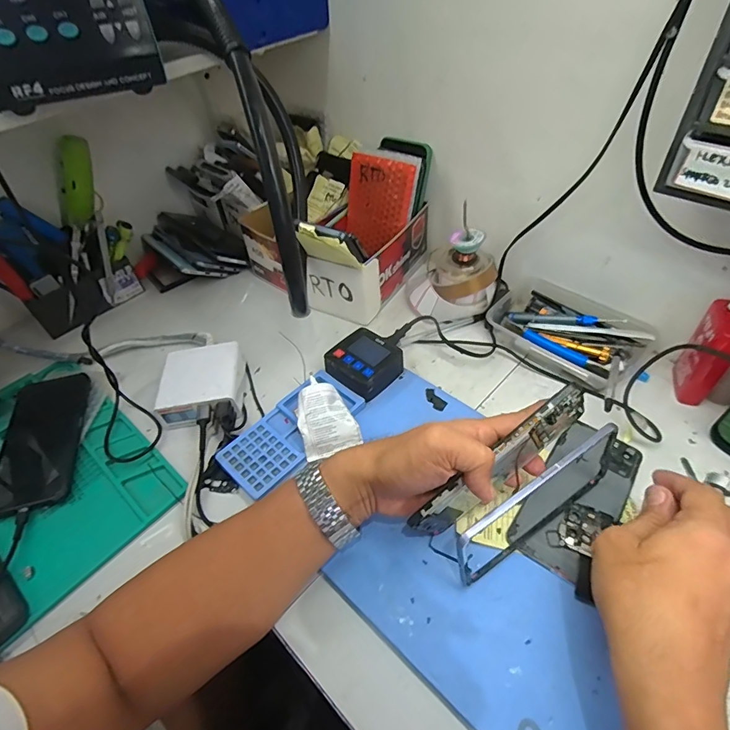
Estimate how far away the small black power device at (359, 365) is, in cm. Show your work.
Edge pixels: (338, 342), (393, 382)
Physical size ≈ 7.8 cm
Size in pixels = √((393 − 338)² + (382 − 342)²) = 68 px
Focal length ≈ 430 px
Depth = focal length × physical size / size in pixels = 430 × 7.8 / 68 = 49.3 cm
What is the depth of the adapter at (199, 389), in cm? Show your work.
Edge pixels: (158, 389), (244, 389)
Physical size ≈ 9.9 cm
Size in pixels = 244 − 158 = 86 px
Depth = focal length × physical size / size in pixels = 430 × 9.9 / 86 = 49.5 cm
